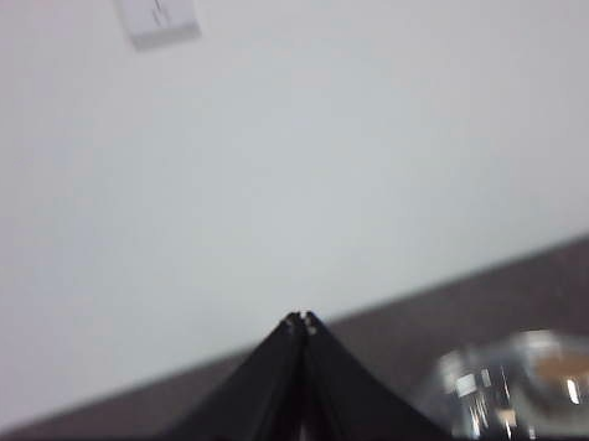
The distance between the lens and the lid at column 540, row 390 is 35.3 centimeters.
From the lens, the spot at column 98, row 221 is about 74.2 centimeters away.
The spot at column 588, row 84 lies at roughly 89.4 centimeters from the camera.
